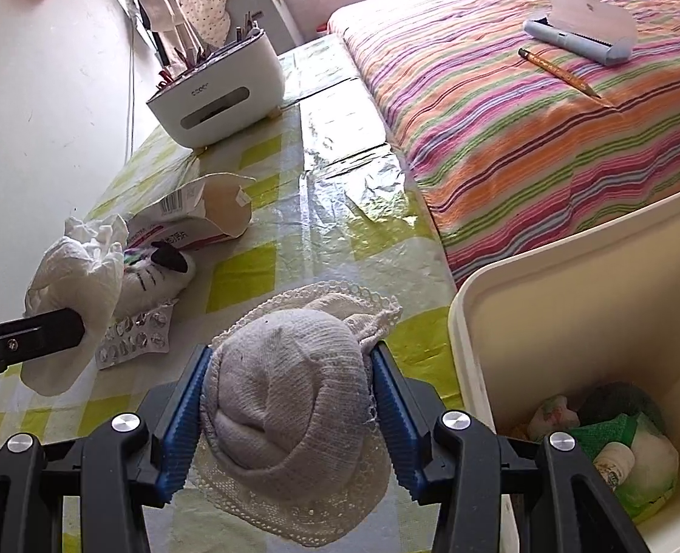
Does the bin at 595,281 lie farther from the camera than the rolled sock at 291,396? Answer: Yep
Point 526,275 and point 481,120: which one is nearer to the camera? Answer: Point 526,275
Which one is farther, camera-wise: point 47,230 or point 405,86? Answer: Point 47,230
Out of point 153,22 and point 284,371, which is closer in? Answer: Point 284,371
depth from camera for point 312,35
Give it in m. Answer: 2.216 m
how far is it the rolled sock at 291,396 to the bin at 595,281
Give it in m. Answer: 0.179 m
